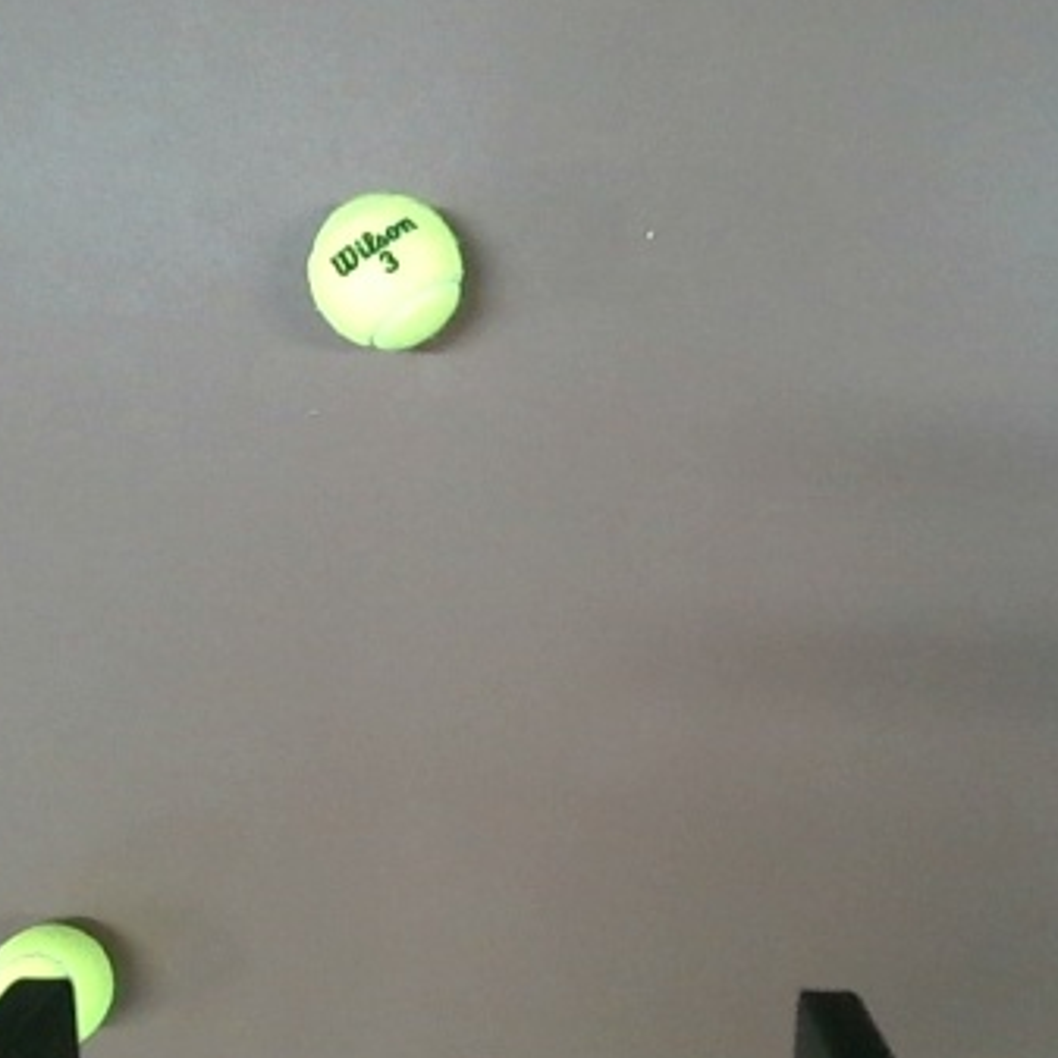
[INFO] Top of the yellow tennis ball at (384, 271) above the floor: 0.060 metres
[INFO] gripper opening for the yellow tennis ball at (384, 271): 0.068 metres
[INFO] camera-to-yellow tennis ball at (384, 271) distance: 0.528 metres
